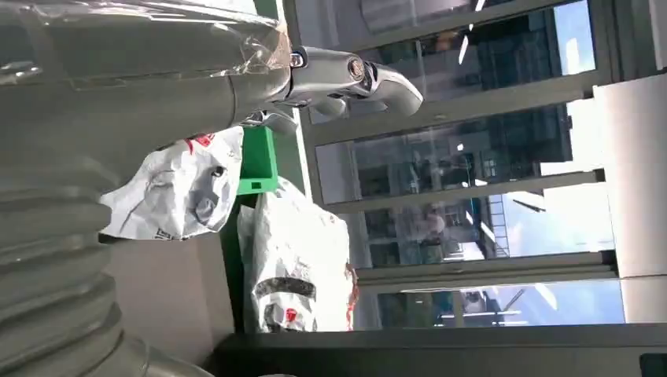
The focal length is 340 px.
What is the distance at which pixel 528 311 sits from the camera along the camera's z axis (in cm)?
167.7

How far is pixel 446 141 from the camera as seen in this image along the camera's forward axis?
180.7 centimetres

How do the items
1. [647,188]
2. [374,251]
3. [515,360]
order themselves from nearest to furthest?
1. [515,360]
2. [647,188]
3. [374,251]

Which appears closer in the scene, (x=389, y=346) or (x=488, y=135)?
(x=389, y=346)

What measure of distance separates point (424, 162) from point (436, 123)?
0.221 meters

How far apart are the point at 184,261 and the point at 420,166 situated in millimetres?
1658

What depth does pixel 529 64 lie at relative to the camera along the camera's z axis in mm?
1642

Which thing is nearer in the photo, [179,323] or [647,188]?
[179,323]

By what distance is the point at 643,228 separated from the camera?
1.447 meters

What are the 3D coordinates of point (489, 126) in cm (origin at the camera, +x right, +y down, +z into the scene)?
(77.8, -33.2, 173.3)

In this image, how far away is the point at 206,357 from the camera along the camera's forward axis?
0.336 m

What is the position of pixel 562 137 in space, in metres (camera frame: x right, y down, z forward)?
(1.094, -0.256, 1.631)

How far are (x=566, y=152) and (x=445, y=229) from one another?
0.698m

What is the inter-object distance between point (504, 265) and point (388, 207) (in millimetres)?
662

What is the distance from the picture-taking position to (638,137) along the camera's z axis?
1.445 m

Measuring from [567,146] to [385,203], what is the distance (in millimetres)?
948

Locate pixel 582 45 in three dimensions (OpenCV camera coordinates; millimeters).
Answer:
(1145, -680, 1563)

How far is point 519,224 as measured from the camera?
1.715 m

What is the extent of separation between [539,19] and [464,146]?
2.277ft

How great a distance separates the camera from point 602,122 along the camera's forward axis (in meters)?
1.493

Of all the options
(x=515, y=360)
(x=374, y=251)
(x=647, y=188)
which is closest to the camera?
(x=515, y=360)

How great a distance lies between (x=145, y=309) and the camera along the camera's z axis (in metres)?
0.277

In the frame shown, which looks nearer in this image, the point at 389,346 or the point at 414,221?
the point at 389,346
